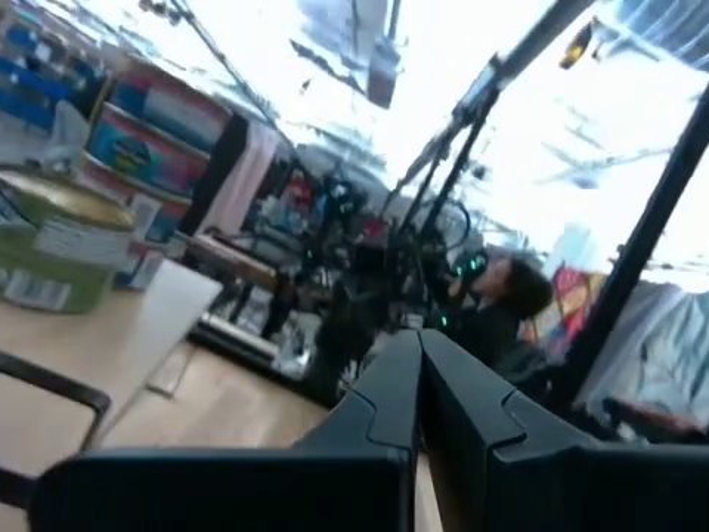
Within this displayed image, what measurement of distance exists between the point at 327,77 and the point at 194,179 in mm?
4352

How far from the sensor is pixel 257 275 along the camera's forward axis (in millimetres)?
1863

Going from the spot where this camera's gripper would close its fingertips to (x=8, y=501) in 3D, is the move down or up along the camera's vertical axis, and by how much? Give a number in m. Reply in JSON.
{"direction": "down", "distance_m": 0.059}

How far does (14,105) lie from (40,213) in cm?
496.5

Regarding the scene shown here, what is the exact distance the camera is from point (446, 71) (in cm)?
392.5

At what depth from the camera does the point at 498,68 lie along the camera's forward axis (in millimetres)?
2840

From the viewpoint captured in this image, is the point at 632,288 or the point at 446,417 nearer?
the point at 446,417

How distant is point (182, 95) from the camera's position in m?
0.366

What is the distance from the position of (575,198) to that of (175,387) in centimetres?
420.7

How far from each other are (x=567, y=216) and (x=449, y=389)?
4.503 m

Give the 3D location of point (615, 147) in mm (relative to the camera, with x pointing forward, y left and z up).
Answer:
(3991, -2243, 1024)

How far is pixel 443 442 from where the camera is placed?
3.14 inches

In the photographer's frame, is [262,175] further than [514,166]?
Yes

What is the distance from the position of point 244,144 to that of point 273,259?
10.184 ft

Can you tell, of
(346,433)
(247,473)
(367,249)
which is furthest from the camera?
(367,249)

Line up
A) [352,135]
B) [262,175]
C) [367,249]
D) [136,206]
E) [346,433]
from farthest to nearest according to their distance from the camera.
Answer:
[262,175] → [352,135] → [367,249] → [136,206] → [346,433]

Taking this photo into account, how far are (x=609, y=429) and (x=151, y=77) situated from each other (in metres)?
0.906

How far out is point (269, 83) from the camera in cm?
453.8

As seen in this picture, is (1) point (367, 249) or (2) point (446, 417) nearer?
(2) point (446, 417)

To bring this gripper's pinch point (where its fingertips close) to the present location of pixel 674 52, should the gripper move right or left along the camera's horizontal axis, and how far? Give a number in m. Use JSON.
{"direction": "right", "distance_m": 1.625}

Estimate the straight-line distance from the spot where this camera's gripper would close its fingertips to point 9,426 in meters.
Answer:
0.169

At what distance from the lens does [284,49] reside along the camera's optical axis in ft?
14.609

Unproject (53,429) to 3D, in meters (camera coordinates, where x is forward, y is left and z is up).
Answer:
(0.195, 0.120, -0.065)

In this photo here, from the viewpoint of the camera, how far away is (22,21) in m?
4.059

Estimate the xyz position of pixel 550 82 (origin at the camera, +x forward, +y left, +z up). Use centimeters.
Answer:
(359.4, -150.4, 141.3)

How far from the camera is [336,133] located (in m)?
4.492

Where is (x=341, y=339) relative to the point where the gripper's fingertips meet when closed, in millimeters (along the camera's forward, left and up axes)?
(657, 35, -97)
